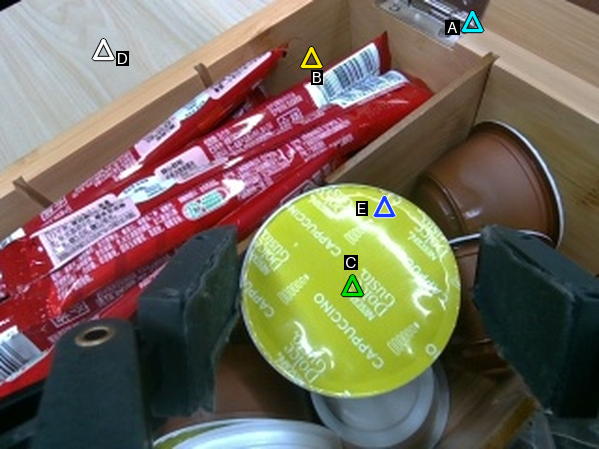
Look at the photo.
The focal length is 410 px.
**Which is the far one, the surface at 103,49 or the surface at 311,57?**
the surface at 103,49

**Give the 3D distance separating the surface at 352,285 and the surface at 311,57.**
12.0 cm

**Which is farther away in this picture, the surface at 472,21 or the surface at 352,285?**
the surface at 472,21

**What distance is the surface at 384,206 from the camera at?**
9.0 cm

